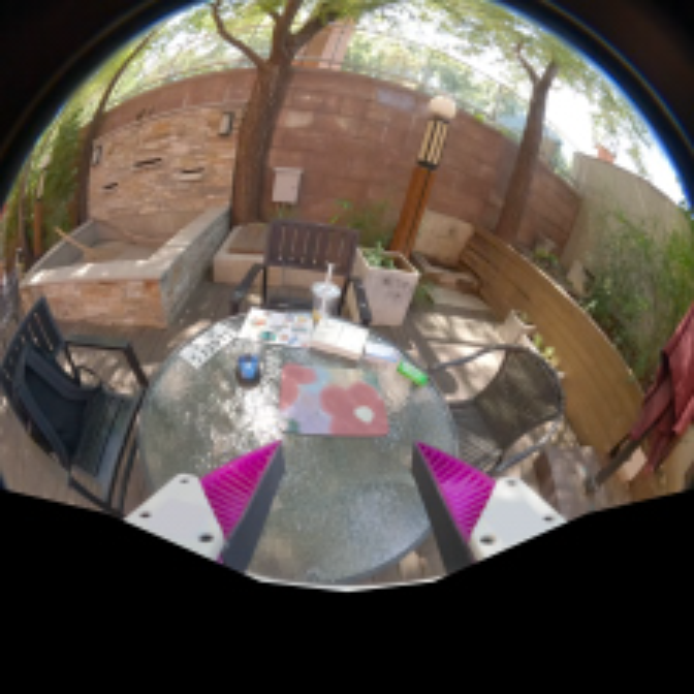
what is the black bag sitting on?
the black chair on the left
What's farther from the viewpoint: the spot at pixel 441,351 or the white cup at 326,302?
the spot at pixel 441,351
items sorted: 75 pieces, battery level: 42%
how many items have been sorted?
75 pieces
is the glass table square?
no, the glass table is round.
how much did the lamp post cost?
can't tell from the photo
